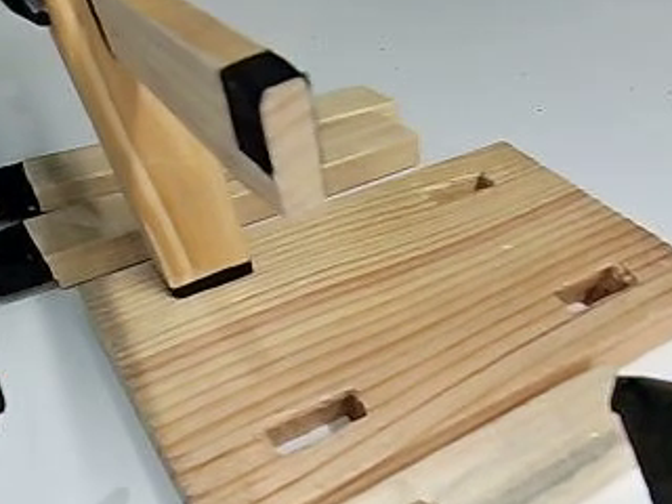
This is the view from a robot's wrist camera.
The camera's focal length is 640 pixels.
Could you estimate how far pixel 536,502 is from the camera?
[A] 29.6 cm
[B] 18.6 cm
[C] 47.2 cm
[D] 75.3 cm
[B]
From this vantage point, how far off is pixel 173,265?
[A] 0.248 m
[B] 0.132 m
[A]
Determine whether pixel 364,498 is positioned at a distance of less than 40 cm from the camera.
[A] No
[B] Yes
[B]
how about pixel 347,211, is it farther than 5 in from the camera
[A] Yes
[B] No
[A]
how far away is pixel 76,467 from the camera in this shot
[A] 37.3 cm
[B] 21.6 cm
[B]
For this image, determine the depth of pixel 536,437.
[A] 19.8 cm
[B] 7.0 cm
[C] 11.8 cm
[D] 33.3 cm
[A]
